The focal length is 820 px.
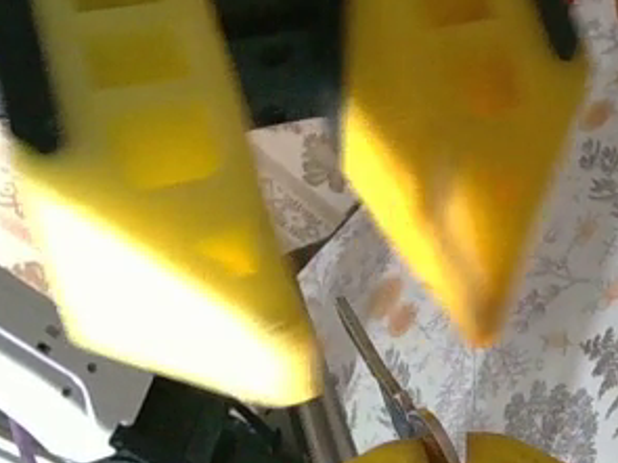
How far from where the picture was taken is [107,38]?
9.8cm

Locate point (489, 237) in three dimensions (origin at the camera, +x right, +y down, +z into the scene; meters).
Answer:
(0.021, 0.001, 0.095)

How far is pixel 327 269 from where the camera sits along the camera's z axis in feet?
2.42

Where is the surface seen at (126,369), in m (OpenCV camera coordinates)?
(-0.101, 0.077, 0.487)

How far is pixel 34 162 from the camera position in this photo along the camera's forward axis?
0.09 meters

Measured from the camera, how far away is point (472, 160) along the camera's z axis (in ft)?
0.32

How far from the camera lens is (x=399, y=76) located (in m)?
0.11

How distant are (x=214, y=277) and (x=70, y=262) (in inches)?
0.71

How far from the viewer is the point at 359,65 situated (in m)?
0.12

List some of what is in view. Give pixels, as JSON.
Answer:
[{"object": "key", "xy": [378, 378]}]

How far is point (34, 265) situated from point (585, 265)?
52.5 centimetres

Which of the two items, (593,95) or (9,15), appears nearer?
(9,15)

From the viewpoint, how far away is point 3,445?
75.8 centimetres

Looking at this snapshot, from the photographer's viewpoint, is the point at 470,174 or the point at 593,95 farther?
the point at 593,95

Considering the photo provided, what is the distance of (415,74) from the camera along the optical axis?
0.337 feet

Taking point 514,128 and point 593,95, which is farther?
point 593,95
